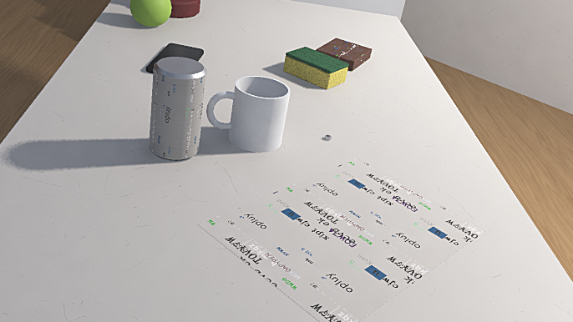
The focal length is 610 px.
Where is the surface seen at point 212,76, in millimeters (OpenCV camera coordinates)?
(-129, -148, 1069)

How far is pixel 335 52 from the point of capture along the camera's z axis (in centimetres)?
121.7

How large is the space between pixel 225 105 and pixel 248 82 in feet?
0.352

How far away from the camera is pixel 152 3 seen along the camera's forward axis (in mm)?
1191

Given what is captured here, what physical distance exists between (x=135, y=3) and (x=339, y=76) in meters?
0.427

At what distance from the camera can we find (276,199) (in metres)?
0.762

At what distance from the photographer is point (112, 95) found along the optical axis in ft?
3.086

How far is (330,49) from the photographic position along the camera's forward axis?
1.230 m

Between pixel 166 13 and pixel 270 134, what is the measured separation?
19.46 inches

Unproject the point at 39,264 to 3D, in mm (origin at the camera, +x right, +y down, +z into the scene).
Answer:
(-239, 101, 596)

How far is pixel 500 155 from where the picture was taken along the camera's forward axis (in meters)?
2.510

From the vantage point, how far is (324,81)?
1.094m

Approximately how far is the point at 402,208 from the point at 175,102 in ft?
1.041

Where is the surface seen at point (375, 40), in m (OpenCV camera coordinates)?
(0.204, -0.277, 1.405)

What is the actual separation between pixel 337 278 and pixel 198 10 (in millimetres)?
869

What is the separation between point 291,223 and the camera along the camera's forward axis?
0.723m

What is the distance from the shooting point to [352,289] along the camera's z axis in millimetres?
638
